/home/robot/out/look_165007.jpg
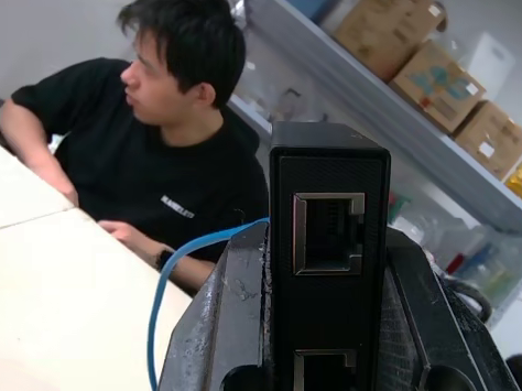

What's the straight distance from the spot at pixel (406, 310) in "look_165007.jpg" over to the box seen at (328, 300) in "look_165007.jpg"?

Estimated: 1.4 centimeters.

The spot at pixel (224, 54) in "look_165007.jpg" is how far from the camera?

It's about 81.0 centimeters away.

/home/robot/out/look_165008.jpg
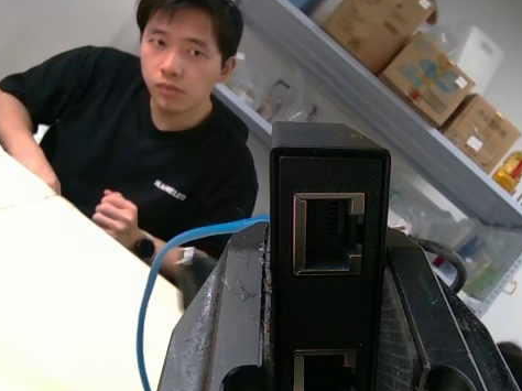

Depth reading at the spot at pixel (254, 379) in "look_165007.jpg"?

Depth: 5.8 centimeters.

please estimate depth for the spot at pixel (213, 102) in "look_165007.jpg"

Depth: 87.8 centimeters.

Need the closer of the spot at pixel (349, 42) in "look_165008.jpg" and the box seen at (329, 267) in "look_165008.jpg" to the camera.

The box seen at (329, 267) in "look_165008.jpg", I think.

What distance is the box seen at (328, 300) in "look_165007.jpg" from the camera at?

Depth: 7.5 centimeters.

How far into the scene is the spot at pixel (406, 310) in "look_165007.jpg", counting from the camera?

It's roughly 6.5 centimeters from the lens.

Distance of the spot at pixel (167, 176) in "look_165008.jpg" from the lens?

The camera is 94.4 centimeters from the spot at pixel (167, 176) in "look_165008.jpg".

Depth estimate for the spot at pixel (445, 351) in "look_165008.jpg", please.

I'd estimate 5.9 centimeters.

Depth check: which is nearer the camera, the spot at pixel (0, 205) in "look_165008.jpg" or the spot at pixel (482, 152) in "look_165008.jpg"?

The spot at pixel (0, 205) in "look_165008.jpg" is closest.

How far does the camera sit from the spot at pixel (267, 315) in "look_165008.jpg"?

Depth: 6.5 centimeters.

